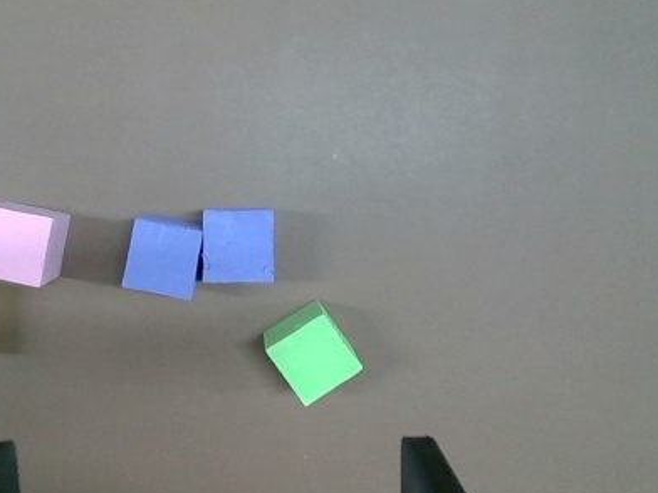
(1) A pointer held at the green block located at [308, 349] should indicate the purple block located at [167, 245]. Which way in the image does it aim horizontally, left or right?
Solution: Left
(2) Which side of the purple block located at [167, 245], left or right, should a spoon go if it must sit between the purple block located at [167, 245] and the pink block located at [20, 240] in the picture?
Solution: Left
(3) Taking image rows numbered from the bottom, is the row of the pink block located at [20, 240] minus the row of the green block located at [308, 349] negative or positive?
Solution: Positive
